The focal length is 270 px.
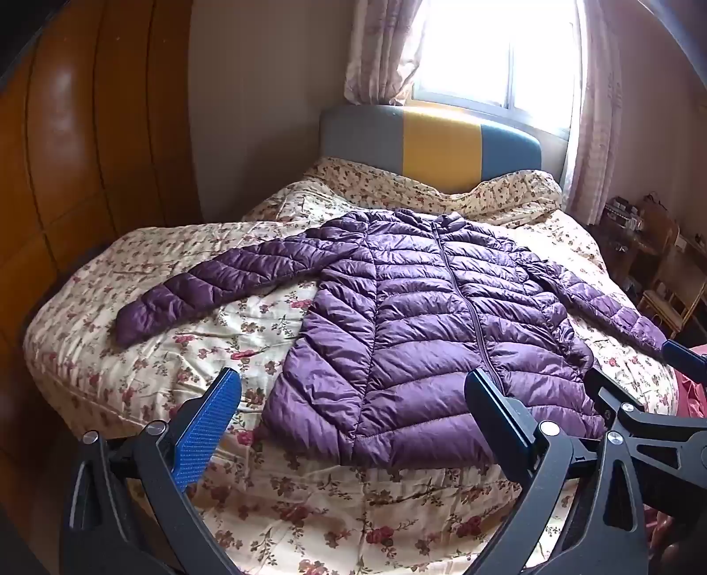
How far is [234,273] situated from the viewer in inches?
16.76

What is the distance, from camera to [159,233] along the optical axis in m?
0.643

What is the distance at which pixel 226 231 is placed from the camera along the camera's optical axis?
0.617 meters

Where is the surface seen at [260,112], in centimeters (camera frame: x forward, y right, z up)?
(126.6, -55.7, 108.0)

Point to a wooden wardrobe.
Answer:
[89,155]

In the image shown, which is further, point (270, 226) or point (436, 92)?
point (436, 92)

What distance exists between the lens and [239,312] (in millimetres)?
383

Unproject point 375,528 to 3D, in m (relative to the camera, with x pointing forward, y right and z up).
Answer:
(0.193, 0.020, -0.226)

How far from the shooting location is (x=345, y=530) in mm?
191

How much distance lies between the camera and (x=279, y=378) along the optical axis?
0.267m

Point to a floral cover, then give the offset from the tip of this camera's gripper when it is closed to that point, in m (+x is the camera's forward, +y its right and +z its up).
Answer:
(309, 509), offset (0.071, -0.044, -0.172)

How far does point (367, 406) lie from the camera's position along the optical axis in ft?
0.833

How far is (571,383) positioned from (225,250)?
0.667 metres

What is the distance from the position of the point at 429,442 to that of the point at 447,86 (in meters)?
1.689

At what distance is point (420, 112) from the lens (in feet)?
3.387

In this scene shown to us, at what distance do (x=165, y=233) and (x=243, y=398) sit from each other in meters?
0.639

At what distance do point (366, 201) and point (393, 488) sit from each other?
1.121 meters

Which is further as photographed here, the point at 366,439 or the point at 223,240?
the point at 223,240

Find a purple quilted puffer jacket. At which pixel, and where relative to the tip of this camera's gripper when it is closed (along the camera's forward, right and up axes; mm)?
[420,319], offset (224, 87, 4)

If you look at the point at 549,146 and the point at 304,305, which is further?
the point at 549,146
